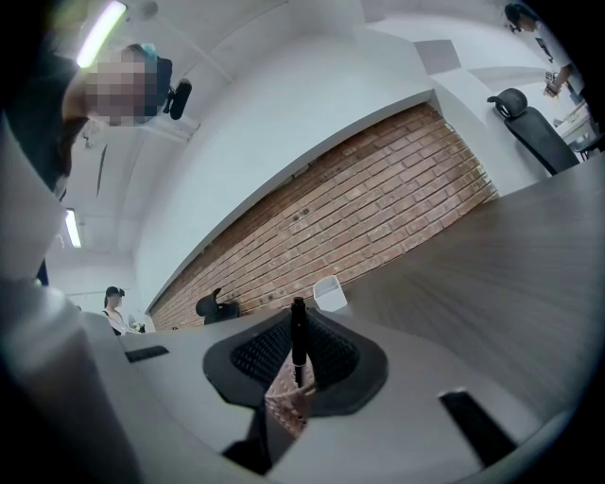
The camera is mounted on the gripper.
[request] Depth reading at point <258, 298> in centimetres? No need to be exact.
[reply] about 92 centimetres
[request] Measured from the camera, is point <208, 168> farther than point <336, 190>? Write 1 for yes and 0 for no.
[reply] 1
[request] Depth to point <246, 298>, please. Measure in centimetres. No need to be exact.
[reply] about 96 centimetres
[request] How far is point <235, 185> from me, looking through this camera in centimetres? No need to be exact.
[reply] about 86 centimetres
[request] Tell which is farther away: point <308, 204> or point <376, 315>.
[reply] point <308, 204>
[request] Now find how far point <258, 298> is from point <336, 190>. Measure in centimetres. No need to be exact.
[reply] about 85 centimetres
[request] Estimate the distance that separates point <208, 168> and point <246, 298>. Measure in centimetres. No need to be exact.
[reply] about 111 centimetres
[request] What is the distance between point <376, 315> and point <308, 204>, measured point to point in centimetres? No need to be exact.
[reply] about 66 centimetres
